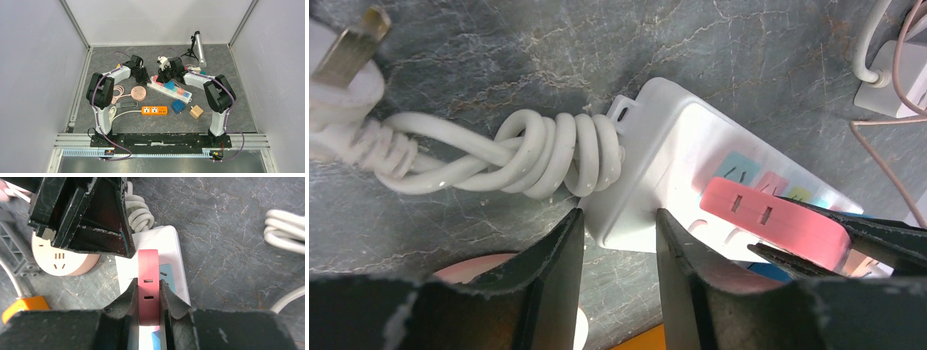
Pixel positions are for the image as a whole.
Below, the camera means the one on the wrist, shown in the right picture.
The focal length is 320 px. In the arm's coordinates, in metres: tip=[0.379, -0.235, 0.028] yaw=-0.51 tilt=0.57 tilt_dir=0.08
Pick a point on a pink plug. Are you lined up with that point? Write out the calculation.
Pink plug: pixel (775, 218)
Spot straight below the gripper: (618, 215)
Offset right in the image ≈ 0.040 m
Offset up in the image ≈ 0.019 m
Image right, in the arm's axes = (cos(yaw), sin(yaw)) = (cos(-0.51), sin(-0.51)) = (0.873, -0.488)
Image up, in the arm's axes = (-sin(yaw), cos(yaw)) = (0.488, 0.873)
Move = offset right × image right + offset up × image up = 0.040 × (0.873, -0.488) + 0.019 × (0.488, 0.873) = (0.044, -0.003) m
Target = tip + move = (0.379, -0.235) + (0.044, -0.003) = (0.423, -0.238) m
Length of the move = √(0.044² + (-0.003)²) = 0.044 m
Lined up (within 0.02 m)? 0.044 ≥ 0.02, so no
